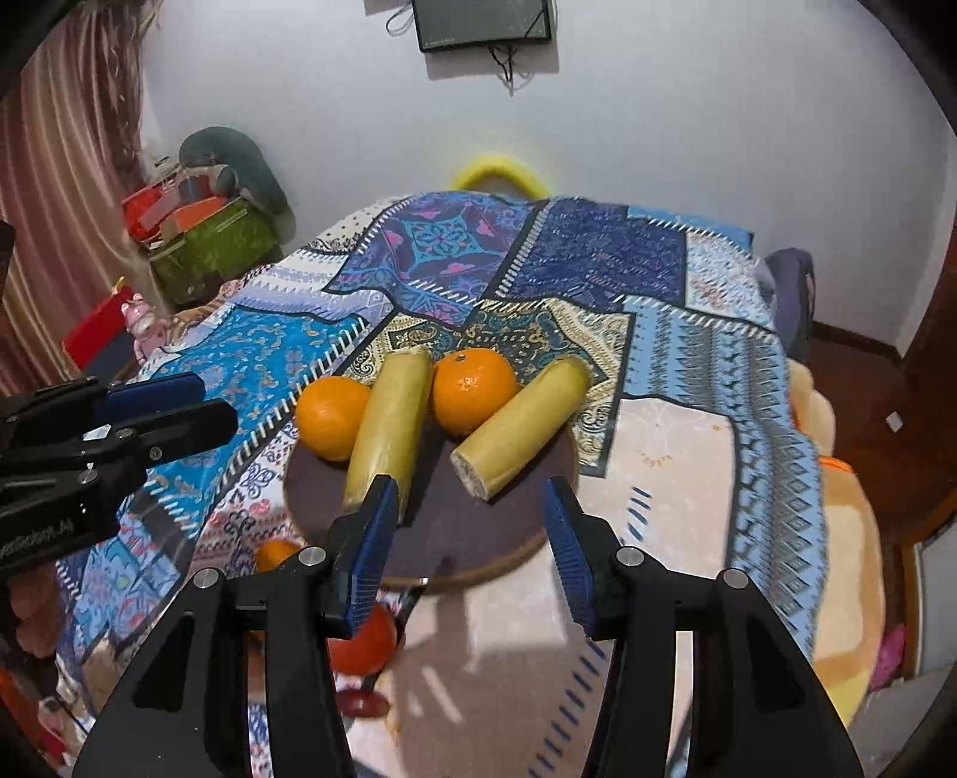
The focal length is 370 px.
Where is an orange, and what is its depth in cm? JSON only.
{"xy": [473, 382], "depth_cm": 23.8}
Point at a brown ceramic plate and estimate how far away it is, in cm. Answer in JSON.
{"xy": [456, 541], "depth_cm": 19.0}
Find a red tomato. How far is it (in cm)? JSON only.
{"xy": [370, 649], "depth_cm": 14.1}
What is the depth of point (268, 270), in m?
0.445
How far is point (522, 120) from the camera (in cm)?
90.3
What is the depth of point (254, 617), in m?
0.061
